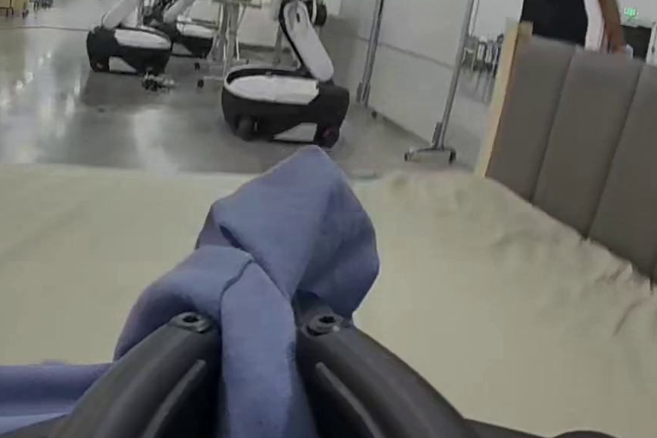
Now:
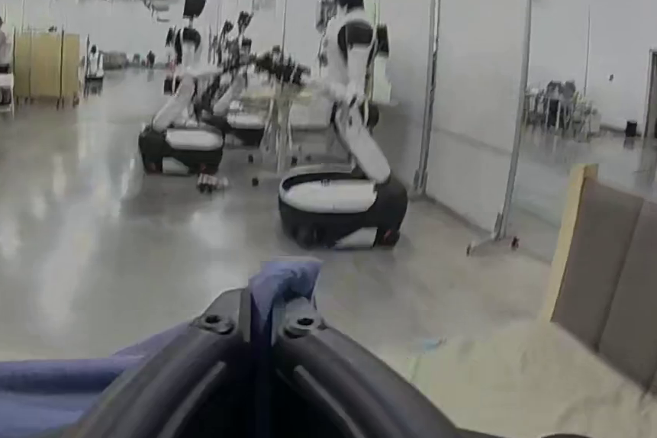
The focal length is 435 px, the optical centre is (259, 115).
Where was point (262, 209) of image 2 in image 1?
[206, 106]
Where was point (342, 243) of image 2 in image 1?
[283, 136]
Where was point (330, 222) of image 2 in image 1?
[271, 113]
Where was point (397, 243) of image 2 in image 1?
[336, 143]
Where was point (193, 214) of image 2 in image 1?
[137, 107]
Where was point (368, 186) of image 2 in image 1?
[311, 83]
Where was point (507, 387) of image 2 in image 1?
[442, 211]
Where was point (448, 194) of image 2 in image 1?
[390, 106]
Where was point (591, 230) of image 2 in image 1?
[525, 82]
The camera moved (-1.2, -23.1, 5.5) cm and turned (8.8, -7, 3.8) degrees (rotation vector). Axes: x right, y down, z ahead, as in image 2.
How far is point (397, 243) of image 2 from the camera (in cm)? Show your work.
Same point in image 1: (336, 143)
Lens distortion: too large to triangulate
Depth ≈ 235.3 cm
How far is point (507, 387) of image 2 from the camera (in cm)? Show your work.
Same point in image 1: (442, 211)
Lens distortion: too large to triangulate
Depth ≈ 59.9 cm
